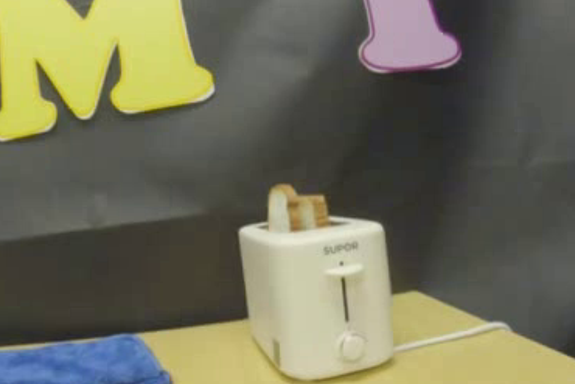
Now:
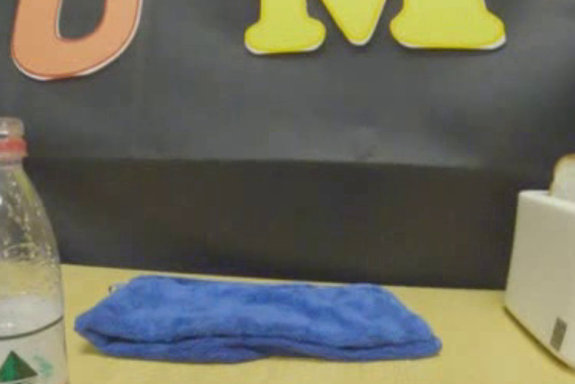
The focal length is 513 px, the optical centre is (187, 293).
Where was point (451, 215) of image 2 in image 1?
[190, 259]
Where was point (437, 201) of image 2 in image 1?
[175, 249]
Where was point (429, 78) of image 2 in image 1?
[150, 137]
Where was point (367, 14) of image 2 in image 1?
[90, 89]
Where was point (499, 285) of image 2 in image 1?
[245, 314]
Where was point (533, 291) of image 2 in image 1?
[260, 316]
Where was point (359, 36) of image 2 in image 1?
[85, 111]
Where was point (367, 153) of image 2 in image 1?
[104, 216]
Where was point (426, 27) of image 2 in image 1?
[142, 91]
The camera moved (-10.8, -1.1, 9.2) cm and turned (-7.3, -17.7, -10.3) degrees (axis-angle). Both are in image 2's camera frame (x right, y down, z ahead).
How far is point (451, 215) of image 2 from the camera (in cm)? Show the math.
Same point in image 1: (190, 259)
Lens distortion: too large to triangulate
Depth: about 64.8 cm
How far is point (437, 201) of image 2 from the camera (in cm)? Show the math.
Same point in image 1: (175, 249)
Lens distortion: too large to triangulate
Depth: about 64.9 cm
